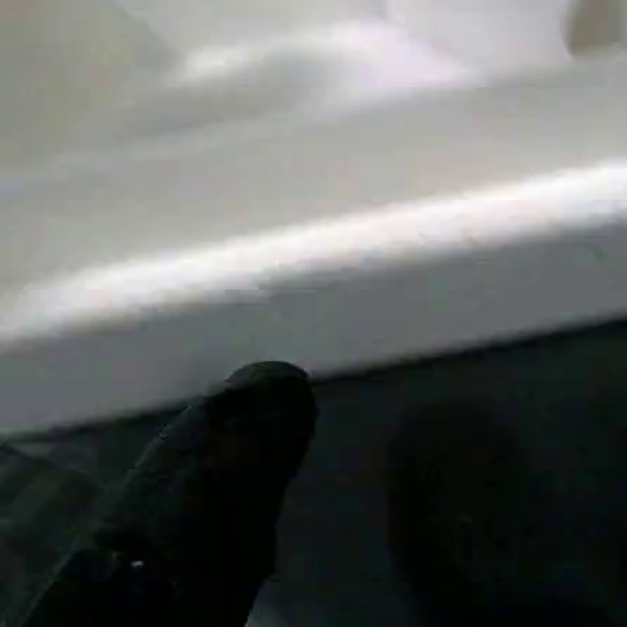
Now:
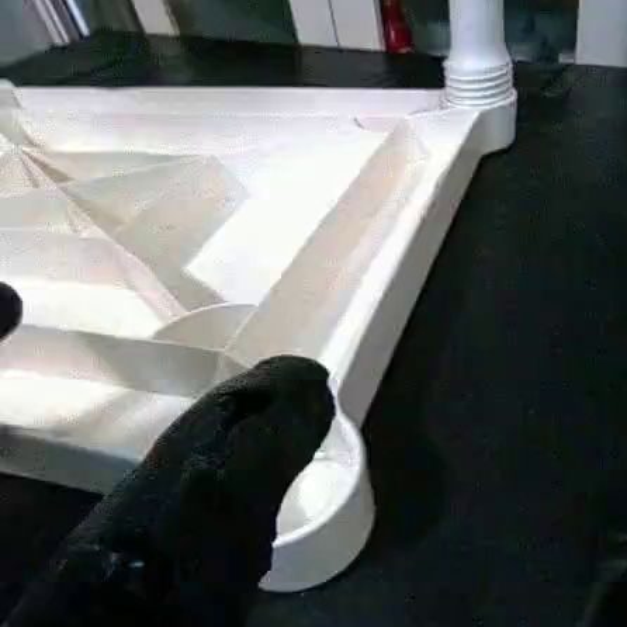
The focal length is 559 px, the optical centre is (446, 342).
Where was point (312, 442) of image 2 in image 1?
on the gripper
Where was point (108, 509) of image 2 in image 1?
on the gripper
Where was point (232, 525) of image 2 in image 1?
on the gripper
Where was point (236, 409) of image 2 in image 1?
on the gripper
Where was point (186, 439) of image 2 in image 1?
on the gripper
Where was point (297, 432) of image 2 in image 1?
on the gripper
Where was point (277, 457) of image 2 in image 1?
on the gripper
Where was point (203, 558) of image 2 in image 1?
on the gripper
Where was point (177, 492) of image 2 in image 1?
on the gripper
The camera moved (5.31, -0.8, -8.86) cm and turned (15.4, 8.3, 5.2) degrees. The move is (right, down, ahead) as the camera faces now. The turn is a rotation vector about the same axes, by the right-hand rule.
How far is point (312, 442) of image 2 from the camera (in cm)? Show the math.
Match in image 1: it moves with the camera, so can't triangulate
Estimated depth ≈ 8.9 cm
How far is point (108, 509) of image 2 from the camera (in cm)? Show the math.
Match in image 1: it moves with the camera, so can't triangulate
Estimated depth ≈ 6.2 cm
